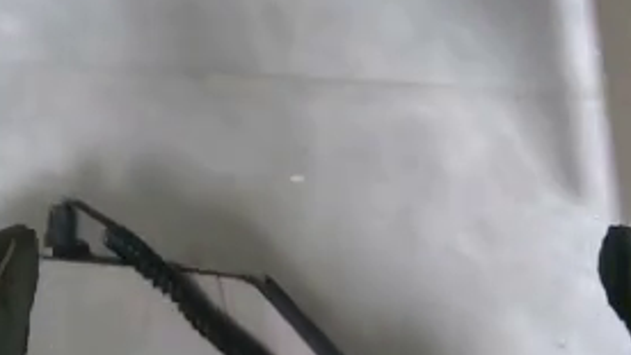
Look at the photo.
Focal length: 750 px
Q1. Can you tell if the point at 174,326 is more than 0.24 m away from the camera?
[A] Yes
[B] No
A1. A

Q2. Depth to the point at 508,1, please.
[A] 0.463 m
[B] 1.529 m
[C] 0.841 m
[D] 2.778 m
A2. C

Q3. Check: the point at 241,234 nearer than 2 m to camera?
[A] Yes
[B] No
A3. A

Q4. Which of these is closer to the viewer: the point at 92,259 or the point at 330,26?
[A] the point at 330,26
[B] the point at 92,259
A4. B

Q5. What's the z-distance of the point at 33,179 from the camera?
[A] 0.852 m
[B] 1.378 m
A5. A

